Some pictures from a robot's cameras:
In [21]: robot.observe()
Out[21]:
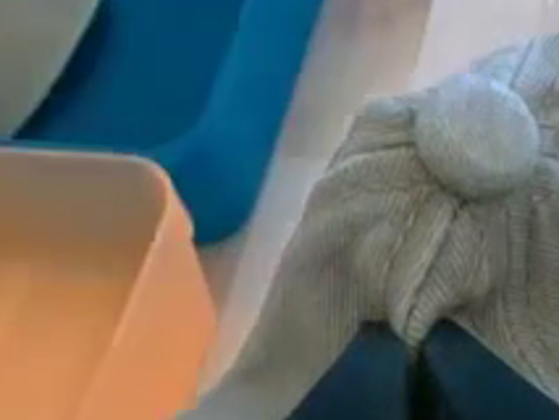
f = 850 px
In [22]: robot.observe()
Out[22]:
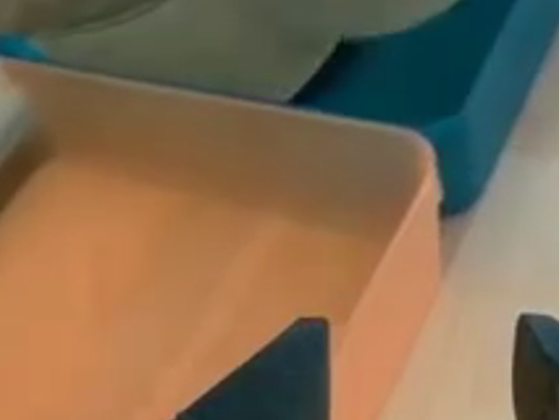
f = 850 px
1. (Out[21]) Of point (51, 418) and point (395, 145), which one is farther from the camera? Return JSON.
{"estimate": "point (51, 418)"}
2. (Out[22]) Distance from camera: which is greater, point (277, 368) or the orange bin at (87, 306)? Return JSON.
{"estimate": "orange bin at (87, 306)"}
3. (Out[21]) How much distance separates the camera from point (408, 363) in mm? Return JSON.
{"estimate_mm": 92}
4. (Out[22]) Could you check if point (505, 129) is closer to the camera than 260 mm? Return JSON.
{"estimate": false}
